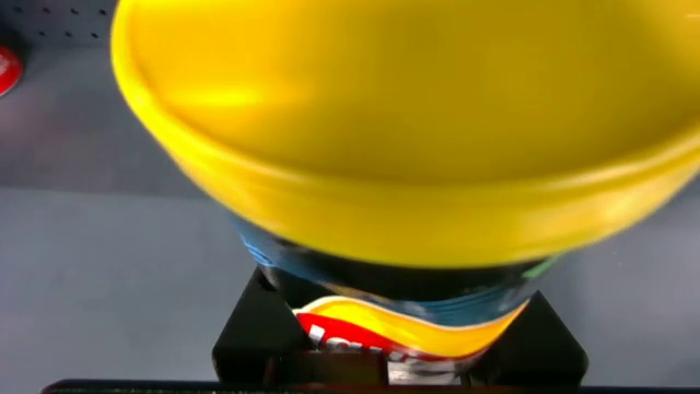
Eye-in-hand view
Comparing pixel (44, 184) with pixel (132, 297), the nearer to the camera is pixel (132, 297).
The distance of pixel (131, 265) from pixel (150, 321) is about 4 cm.
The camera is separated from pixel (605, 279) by 25 cm.
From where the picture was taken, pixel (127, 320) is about 23 cm away.
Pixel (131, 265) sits 24 cm from the camera.
